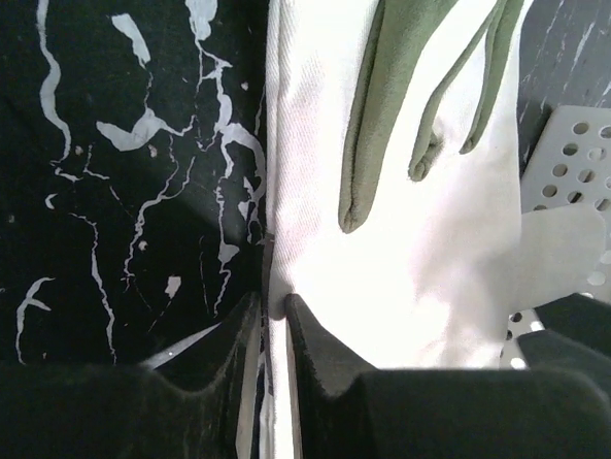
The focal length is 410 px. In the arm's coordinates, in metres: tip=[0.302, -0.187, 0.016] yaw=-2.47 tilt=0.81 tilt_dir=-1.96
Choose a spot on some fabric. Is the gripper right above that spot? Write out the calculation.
Fabric: at (417, 289)
Spot straight below the gripper: (271, 301)
Gap right in the picture: about 0.078 m
Gap up in the picture: about -0.022 m (measured in the arm's xy plane; from this camera angle, the point appears above the landing spot)
Picture right, in the arm's axes = (cos(yaw), sin(yaw)) = (cos(-2.47), sin(-2.47)) = (-0.783, -0.622)
Picture up, in the arm's axes = (-sin(yaw), cos(yaw)) = (0.622, -0.783)
Move = gap right * picture right + gap up * picture up = 0.078 * (-0.783, -0.622) + (-0.022) * (0.622, -0.783) = (-0.075, -0.031) m
Target = tip + move = (0.302, -0.187) + (-0.075, -0.031) = (0.227, -0.218) m
Length of the move = sqrt((-0.075)^2 + (-0.031)^2) = 0.081 m
Lined up (within 0.02 m)? 0.081 >= 0.02, so no
